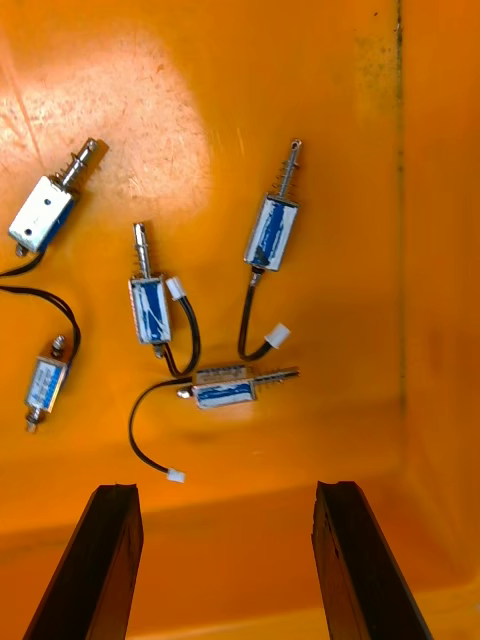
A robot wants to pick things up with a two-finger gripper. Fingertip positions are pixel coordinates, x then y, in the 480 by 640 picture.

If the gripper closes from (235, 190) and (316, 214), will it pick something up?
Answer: Yes

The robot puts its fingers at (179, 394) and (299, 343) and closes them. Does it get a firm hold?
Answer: Yes

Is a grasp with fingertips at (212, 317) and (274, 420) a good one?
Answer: Yes

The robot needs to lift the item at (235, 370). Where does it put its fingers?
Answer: [[225, 337], [259, 405]]

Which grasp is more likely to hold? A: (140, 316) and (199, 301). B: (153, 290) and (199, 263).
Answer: B

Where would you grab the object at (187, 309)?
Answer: [[162, 297], [203, 277]]

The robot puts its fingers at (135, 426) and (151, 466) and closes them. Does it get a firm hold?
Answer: Yes

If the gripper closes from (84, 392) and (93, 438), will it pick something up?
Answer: No

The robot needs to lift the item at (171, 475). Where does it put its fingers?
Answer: [[180, 467], [186, 419]]

